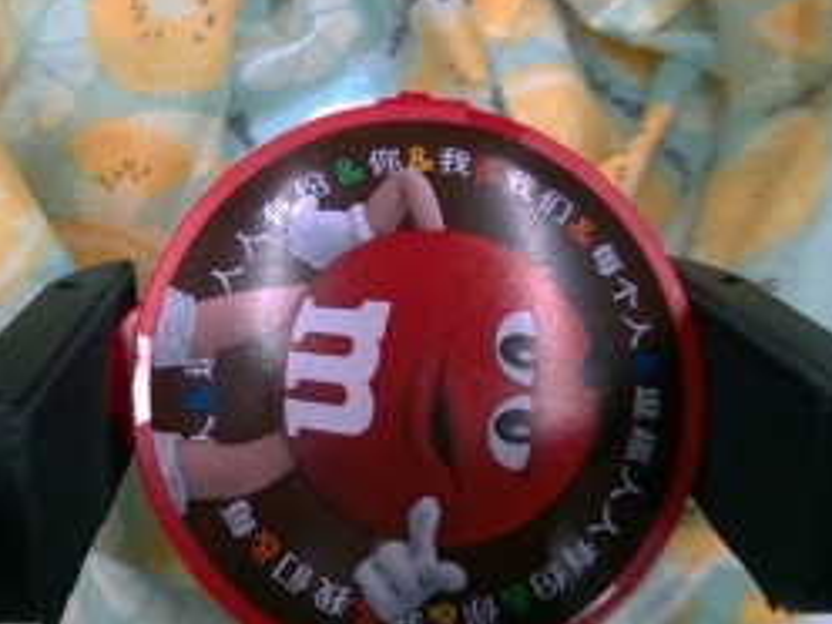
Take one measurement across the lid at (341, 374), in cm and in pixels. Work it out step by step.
Physical size ≈ 6.5 cm
Endpoints: (135, 374), (699, 374)
Apparent size = 699 - 135 = 564 px
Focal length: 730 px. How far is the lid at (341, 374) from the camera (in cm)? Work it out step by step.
Depth = focal length · physical size / apparent size = 730 · 6.5 / 564 = 8.4 cm
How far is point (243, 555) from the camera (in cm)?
8.1
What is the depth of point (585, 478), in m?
0.083
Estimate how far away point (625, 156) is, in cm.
19.7
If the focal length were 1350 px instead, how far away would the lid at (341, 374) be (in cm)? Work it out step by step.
Depth = focal length · physical size / apparent size = 1350 · 6.5 / 564 = 15.6 cm
